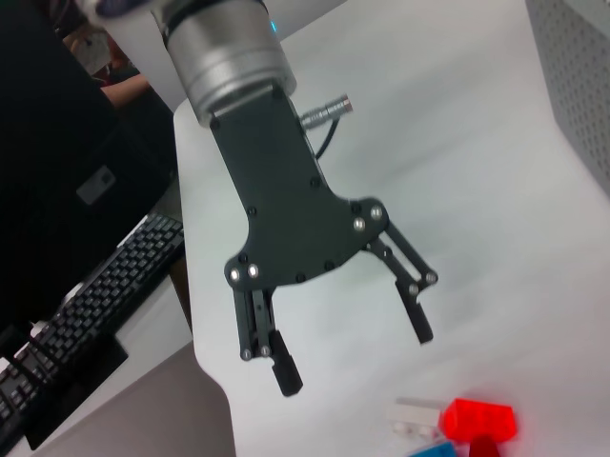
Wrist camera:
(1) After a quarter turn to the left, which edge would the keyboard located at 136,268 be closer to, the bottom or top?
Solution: Bottom
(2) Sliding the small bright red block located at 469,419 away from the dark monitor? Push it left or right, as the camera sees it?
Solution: Right
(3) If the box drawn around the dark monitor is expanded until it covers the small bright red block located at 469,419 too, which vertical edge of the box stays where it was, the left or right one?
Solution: Left
